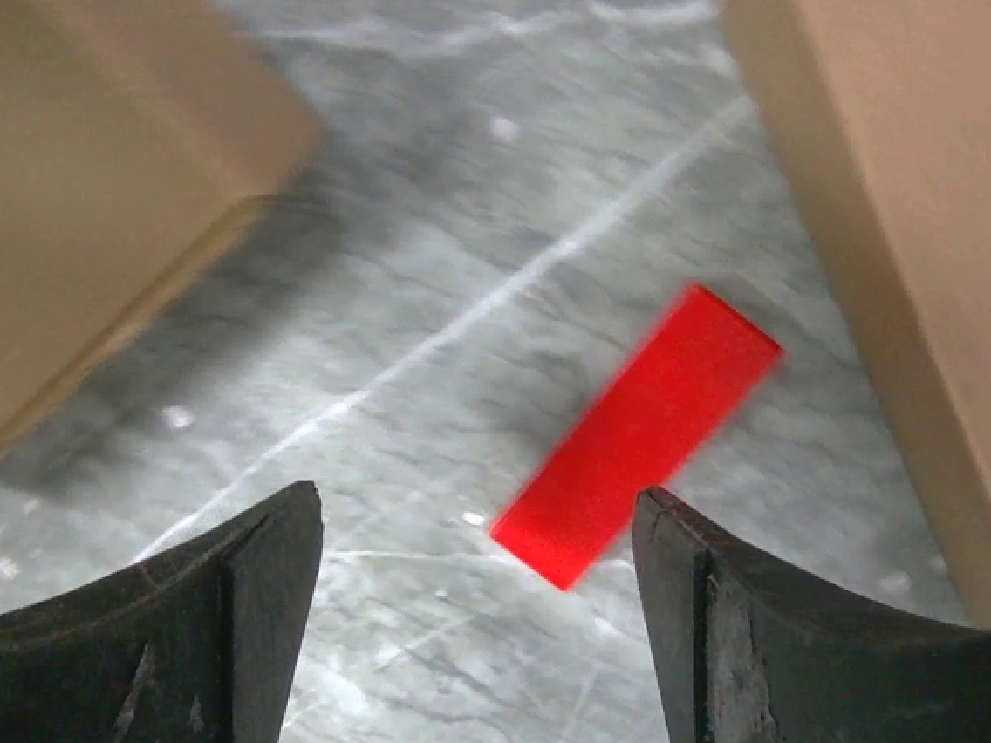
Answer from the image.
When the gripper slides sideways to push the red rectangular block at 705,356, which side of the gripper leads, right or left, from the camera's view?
right
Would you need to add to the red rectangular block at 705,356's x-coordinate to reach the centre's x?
no
